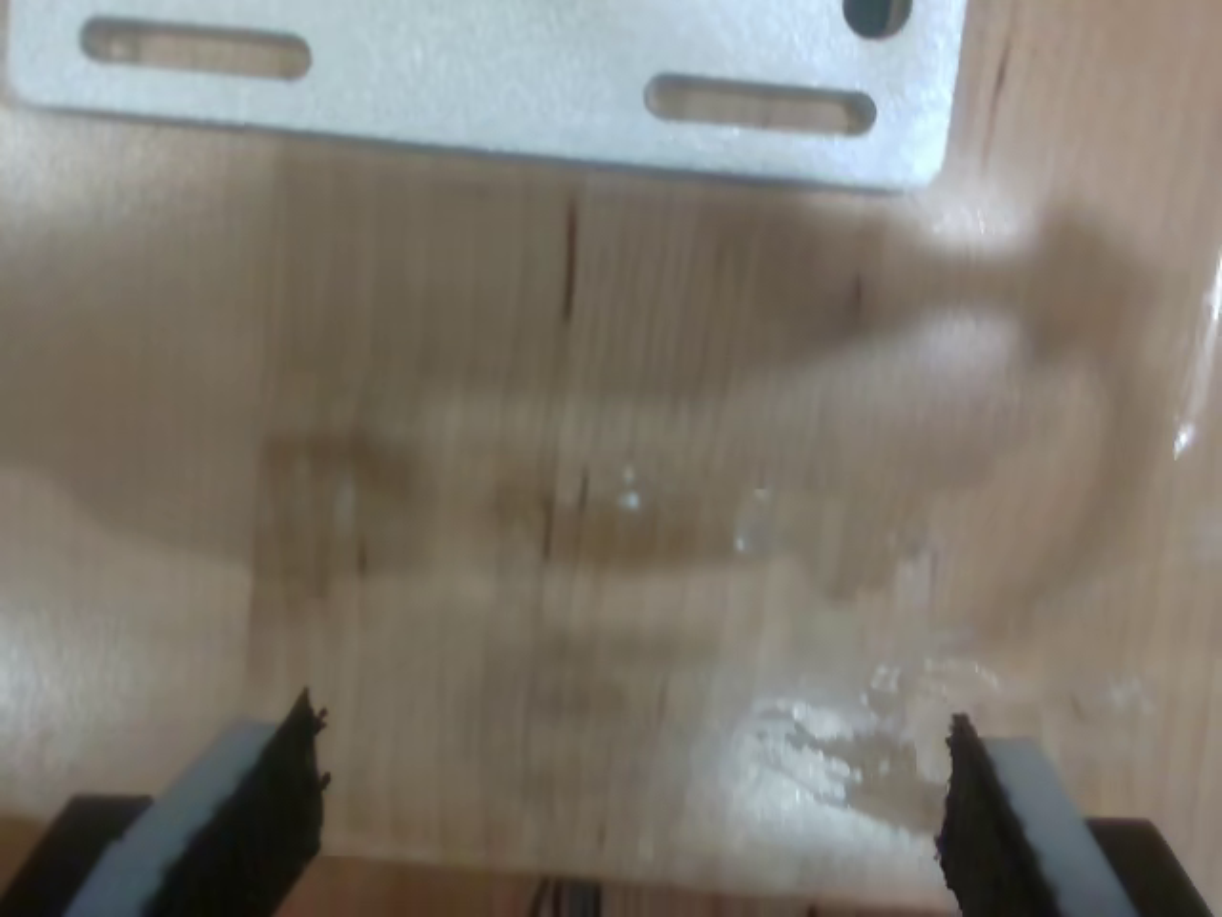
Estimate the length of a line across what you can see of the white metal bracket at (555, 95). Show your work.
Physical size ≈ 12.6 cm
Edge pixels: (18, 95), (951, 95)
Size in the image = 951 − 18 = 933 px
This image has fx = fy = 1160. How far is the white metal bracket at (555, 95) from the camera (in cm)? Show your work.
Depth = focal length × physical size / size in the image = 1160 × 12.6 / 933 = 15.7 cm
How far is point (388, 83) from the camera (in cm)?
15.8
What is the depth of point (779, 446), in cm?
17.1
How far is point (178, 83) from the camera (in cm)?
15.7
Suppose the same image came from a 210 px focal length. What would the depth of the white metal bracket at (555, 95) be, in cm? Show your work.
Depth = focal length × physical size / size in the image = 210 × 12.6 / 933 = 2.8 cm
